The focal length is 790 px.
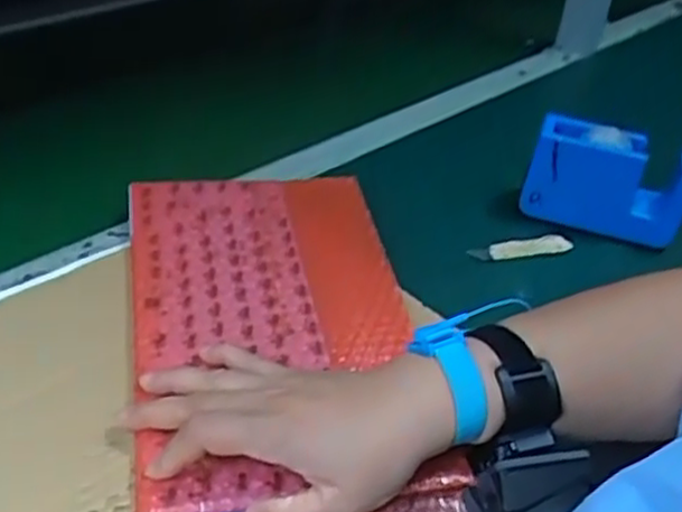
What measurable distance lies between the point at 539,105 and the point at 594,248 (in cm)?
34.1

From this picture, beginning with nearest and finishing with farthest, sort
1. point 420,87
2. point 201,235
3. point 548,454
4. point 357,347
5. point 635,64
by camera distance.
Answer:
point 548,454 → point 357,347 → point 201,235 → point 635,64 → point 420,87

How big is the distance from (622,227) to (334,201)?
0.808 ft

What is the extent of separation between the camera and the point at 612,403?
1.553 ft

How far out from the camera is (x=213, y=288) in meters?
0.55

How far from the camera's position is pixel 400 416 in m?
0.43

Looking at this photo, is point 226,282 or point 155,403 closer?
point 155,403

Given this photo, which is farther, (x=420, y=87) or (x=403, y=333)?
(x=420, y=87)

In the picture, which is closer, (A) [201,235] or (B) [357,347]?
(B) [357,347]

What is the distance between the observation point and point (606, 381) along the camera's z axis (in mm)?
475

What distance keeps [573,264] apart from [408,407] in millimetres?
285

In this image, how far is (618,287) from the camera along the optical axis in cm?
51.9

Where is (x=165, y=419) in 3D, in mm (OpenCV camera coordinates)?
(-99, 92, 445)

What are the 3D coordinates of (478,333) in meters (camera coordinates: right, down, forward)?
(0.080, 0.045, 0.466)

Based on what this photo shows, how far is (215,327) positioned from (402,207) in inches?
9.41

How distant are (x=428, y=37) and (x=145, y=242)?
1088mm

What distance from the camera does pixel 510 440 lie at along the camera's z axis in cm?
45.5

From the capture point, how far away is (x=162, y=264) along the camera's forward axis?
22.08 inches

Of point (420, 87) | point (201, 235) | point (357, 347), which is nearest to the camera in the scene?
point (357, 347)

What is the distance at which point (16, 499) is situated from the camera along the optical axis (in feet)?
1.37

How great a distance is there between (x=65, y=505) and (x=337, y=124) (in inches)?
54.57

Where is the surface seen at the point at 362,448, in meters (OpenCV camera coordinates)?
(0.011, 0.100, 0.411)

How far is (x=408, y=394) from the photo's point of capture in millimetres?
437
